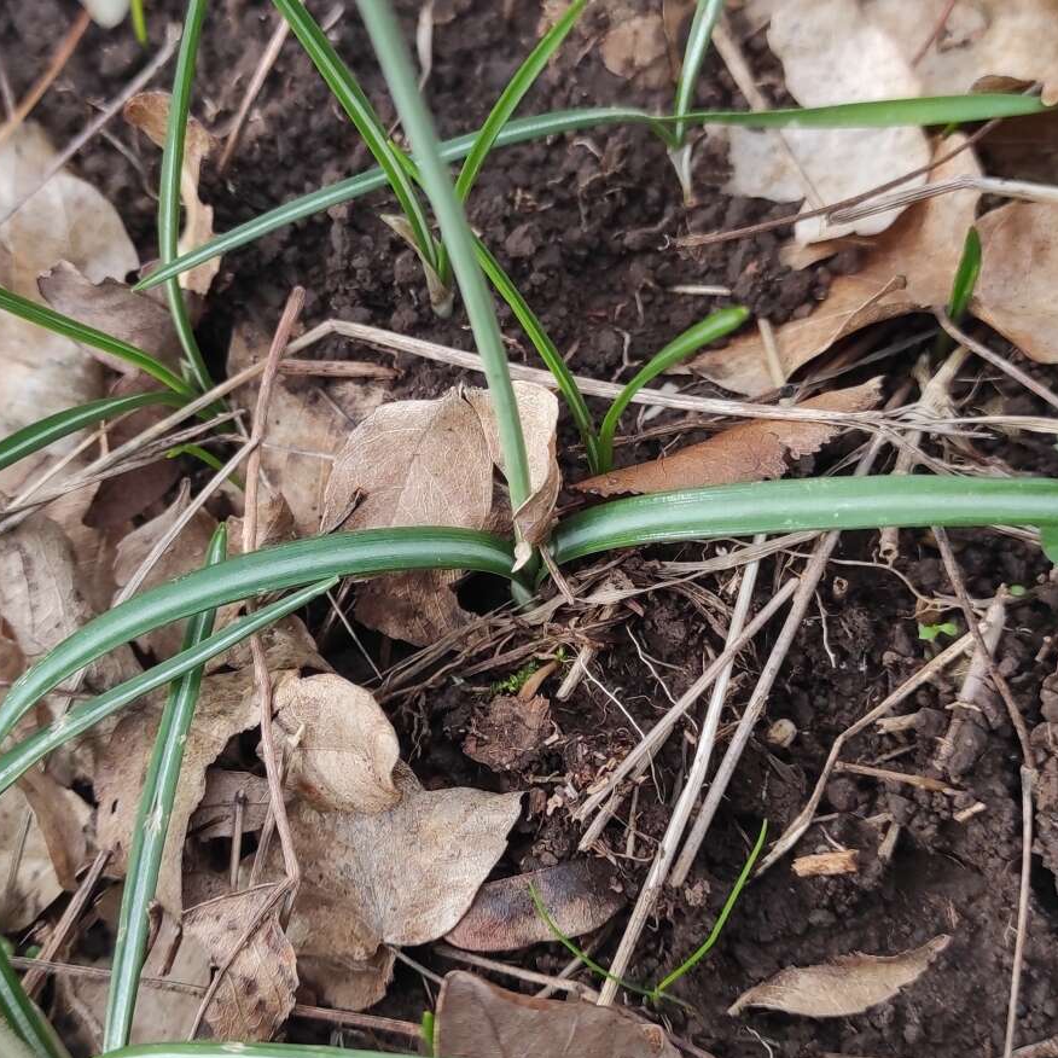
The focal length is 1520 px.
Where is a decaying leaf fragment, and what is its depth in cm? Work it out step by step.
Position in the image: (841, 982)
Edges: (727, 1010), (947, 945)
Apparent span = sqrt((947 - 727)^2 + (1010 - 945)^2) = 229 px
True span ≈ 3.8 cm
Depth = focal length * true span / apparent span = 1520 * 3.8 / 229 = 25.2 cm
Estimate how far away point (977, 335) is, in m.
0.28
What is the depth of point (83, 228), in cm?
32.4
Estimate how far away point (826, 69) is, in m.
0.30
